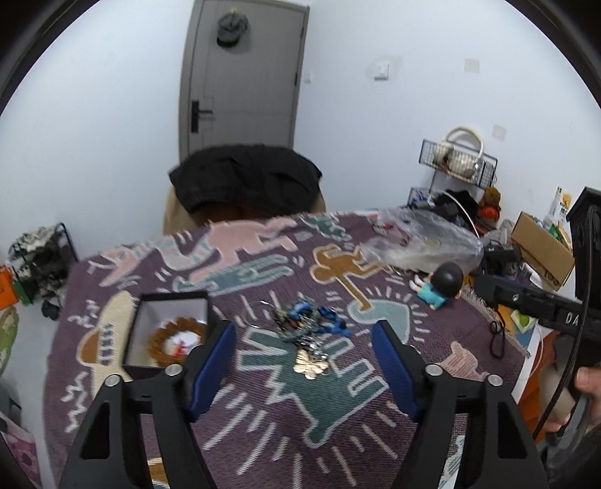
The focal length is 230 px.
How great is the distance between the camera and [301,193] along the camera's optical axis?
69.2cm

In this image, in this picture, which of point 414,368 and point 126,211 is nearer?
point 414,368

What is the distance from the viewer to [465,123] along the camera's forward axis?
1.957ft

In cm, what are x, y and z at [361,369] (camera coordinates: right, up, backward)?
(7.7, -14.1, -27.4)

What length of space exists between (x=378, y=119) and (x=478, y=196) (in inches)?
24.66

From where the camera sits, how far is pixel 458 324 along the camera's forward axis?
1.130 ft

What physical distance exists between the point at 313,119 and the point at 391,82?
2.286 ft

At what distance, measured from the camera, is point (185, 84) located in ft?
3.381

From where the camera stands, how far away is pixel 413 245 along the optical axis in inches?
16.15

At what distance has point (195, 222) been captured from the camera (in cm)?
60.5

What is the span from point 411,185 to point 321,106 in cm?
85.9

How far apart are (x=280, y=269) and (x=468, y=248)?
39.2 centimetres

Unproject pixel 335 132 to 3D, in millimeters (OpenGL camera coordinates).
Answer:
(201, 793, -1258)

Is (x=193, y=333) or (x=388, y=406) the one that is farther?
(x=193, y=333)

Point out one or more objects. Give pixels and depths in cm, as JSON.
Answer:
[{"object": "open black box", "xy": [169, 331], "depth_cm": 26.8}, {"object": "doll", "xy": [439, 286], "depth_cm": 35.0}, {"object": "patterned cloth", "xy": [337, 414], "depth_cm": 22.0}]

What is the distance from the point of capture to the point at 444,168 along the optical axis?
0.648m

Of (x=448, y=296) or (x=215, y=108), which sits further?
(x=215, y=108)

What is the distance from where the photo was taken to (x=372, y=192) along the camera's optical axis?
114.2 cm
